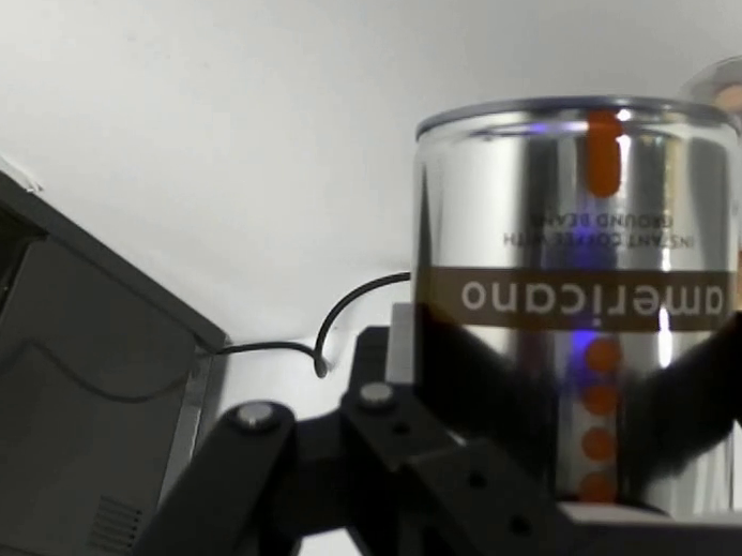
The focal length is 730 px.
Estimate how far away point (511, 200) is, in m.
0.142
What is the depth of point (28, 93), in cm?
45.4
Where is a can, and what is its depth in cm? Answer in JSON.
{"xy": [577, 207], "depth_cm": 13.8}
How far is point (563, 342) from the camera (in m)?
0.139
